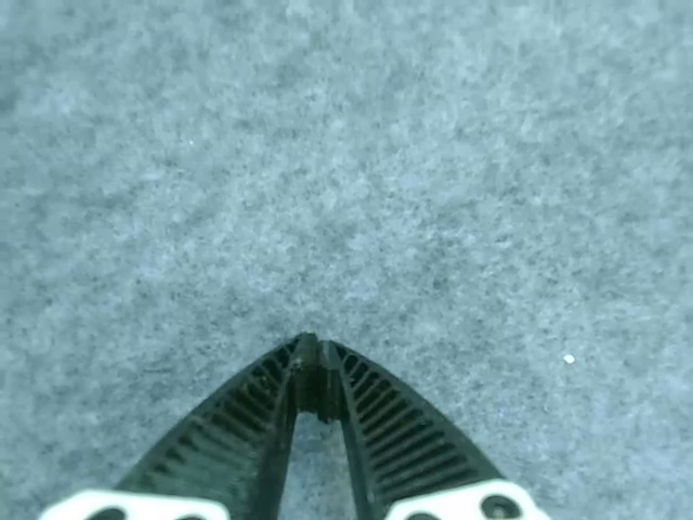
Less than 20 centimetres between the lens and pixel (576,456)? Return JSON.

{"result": true}

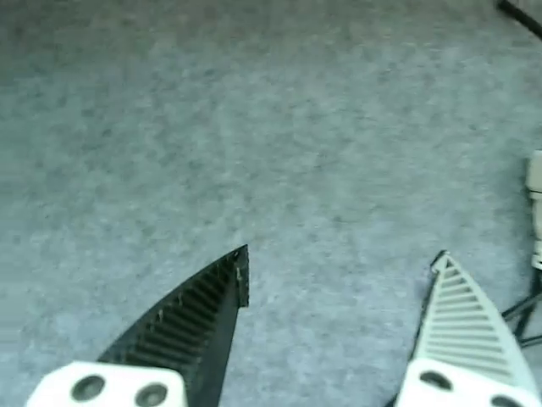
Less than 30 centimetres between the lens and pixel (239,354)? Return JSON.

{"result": true}

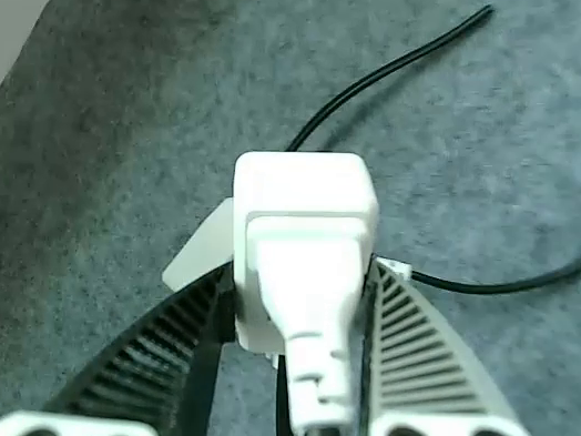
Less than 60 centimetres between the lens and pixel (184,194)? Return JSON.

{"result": true}

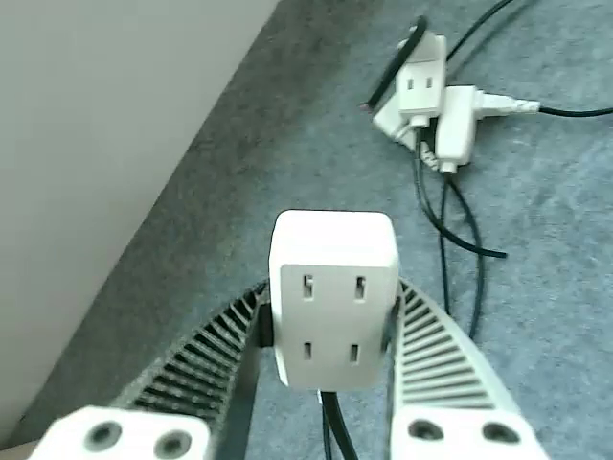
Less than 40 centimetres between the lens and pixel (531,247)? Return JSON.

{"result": true}

